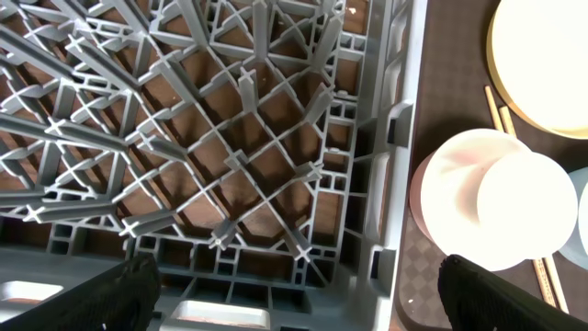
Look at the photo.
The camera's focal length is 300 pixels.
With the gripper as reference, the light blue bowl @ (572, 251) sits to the right.
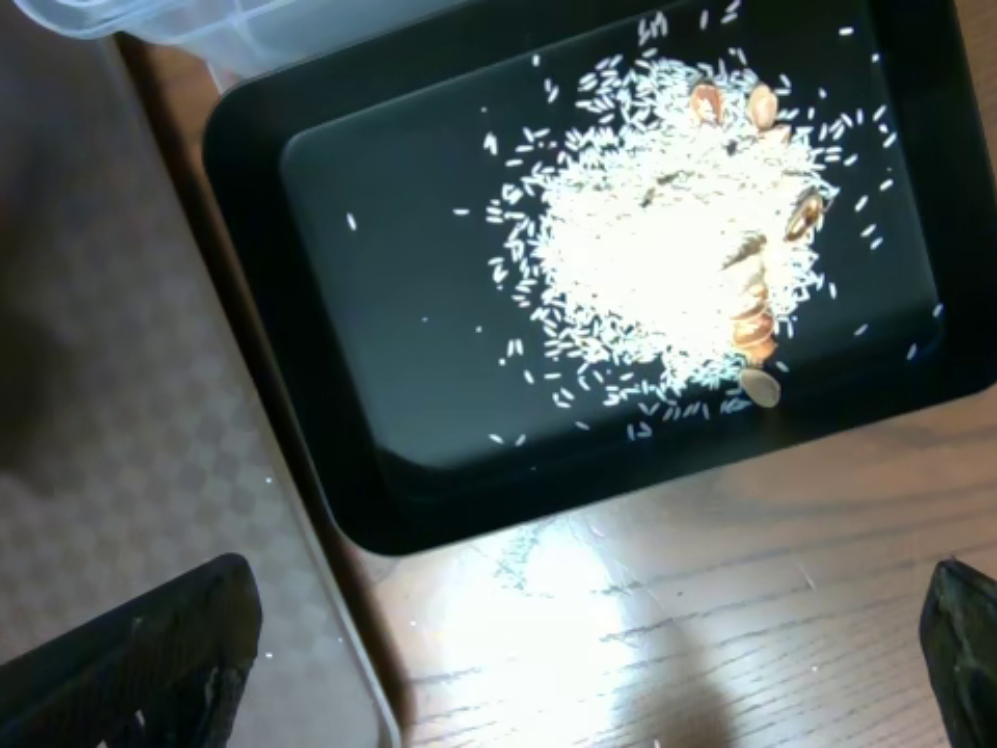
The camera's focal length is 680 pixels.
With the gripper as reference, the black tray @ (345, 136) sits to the left.
